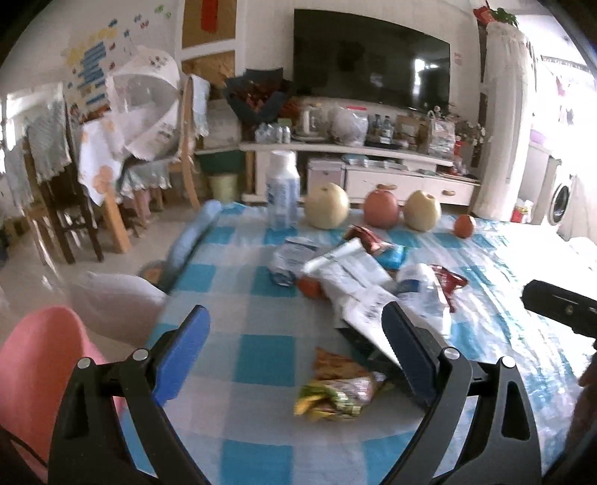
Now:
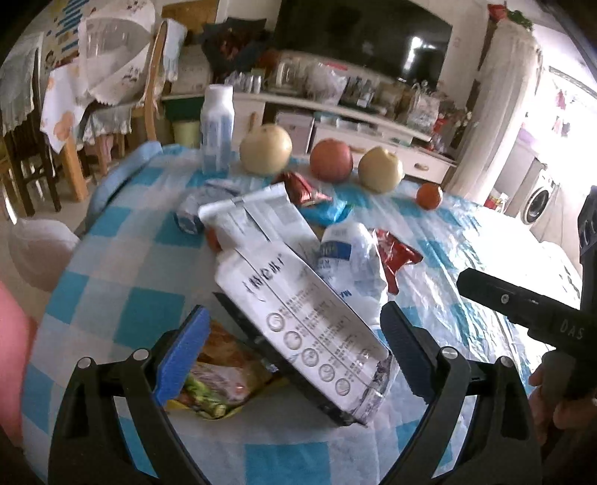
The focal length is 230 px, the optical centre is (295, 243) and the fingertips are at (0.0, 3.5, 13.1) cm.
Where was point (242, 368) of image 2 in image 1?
[367, 378]
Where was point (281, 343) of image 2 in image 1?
[392, 354]
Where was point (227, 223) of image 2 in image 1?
[330, 276]
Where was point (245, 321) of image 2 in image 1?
[364, 344]
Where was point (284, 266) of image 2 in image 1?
[384, 302]
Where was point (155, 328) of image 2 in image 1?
[273, 365]
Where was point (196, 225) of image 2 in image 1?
[290, 278]
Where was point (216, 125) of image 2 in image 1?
[285, 188]
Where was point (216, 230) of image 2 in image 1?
[322, 282]
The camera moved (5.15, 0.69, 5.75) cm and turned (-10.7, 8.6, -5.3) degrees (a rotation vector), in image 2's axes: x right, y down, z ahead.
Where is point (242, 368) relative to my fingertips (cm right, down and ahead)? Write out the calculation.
Same point in image 1: (367, 378)
Lens distortion: too large to triangulate
Depth by eye: about 11.2 cm
Right of the camera: about -2.9 cm
Down from the camera: about 7.0 cm
Offset = (right, down, depth) - fingertips = (-2.9, 7.0, 11.2) - (0.0, 3.5, 13.1) = (-2.9, 3.5, -1.9) cm
If I closed now, would that point be between the fingertips? no
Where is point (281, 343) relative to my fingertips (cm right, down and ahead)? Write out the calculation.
Same point in image 1: (392, 354)
Lens distortion: too large to triangulate
Depth by eye: about 11.4 cm
Right of the camera: about -0.7 cm
Down from the camera: about 5.3 cm
Offset = (right, down, depth) - fingertips = (-0.7, 5.3, 11.4) - (0.0, 3.5, 13.1) = (-0.7, 1.8, -1.7) cm
If I closed now, would that point be between the fingertips? maybe
